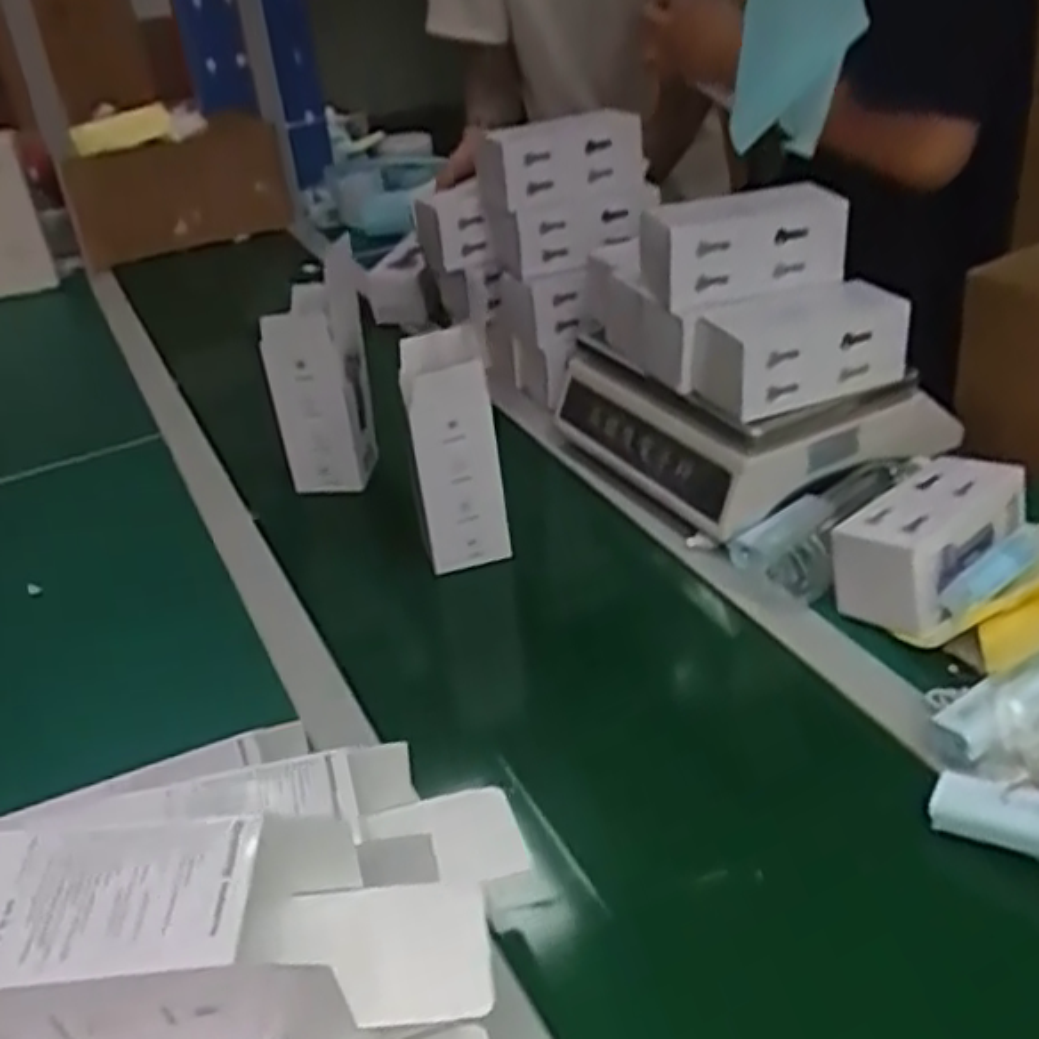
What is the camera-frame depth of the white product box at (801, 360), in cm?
91.3
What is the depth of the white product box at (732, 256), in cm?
93.7
